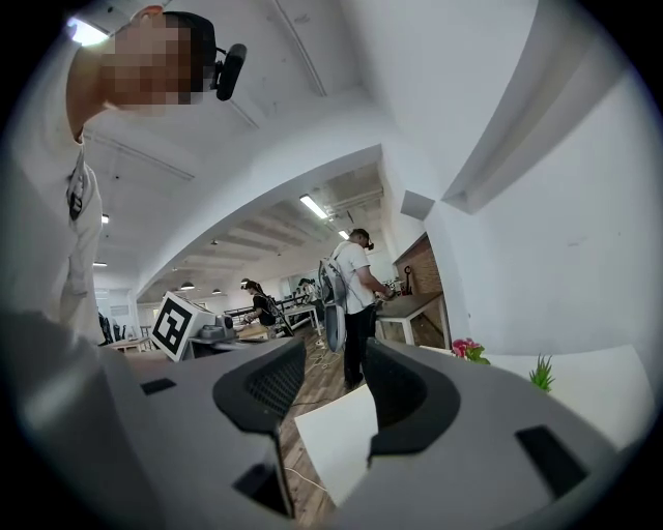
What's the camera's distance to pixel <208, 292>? Looks like 473.1 cm.
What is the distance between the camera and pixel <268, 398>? 6.6 cm or so.
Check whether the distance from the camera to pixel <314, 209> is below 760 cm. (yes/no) yes
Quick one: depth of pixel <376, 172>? 286.8 cm, roughly.
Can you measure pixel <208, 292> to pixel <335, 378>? It's about 549.1 cm.
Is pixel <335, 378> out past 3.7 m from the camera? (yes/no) no
